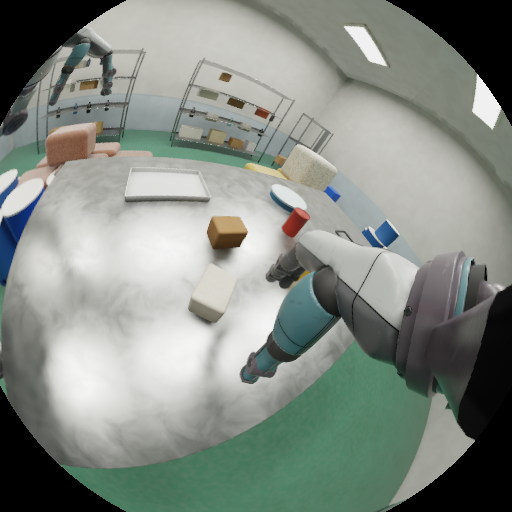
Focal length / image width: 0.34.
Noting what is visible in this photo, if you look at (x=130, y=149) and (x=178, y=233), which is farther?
(x=130, y=149)

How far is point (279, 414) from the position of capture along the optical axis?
832 millimetres

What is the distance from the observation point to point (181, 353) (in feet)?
0.76

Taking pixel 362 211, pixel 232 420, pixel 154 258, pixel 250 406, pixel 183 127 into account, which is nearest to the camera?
pixel 232 420

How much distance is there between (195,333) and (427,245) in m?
4.79

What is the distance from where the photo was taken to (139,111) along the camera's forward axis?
7.539ft

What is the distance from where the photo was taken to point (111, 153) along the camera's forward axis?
102.3 centimetres

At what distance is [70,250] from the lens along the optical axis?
211 millimetres

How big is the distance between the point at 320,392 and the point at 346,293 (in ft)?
5.09

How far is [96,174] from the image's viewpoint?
35.5 centimetres

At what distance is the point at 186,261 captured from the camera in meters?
0.35

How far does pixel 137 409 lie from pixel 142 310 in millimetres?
169

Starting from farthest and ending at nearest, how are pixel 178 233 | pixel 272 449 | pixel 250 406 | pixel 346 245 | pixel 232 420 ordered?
pixel 272 449, pixel 178 233, pixel 250 406, pixel 232 420, pixel 346 245

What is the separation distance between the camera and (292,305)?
3.89 inches

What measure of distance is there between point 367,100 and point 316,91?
1.62 m

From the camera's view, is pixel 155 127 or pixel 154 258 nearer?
pixel 154 258

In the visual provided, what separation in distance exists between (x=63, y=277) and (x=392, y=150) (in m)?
5.52

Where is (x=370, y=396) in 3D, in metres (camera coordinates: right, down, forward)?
(1.249, 1.533, 1.138)

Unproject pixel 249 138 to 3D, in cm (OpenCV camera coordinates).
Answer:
(-19.4, -350.0, 432.8)

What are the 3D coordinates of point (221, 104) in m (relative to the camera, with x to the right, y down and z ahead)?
(-0.870, -3.819, 3.115)

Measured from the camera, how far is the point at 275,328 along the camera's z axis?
0.366ft

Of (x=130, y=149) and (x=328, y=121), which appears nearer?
(x=130, y=149)

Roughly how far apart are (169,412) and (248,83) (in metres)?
5.30
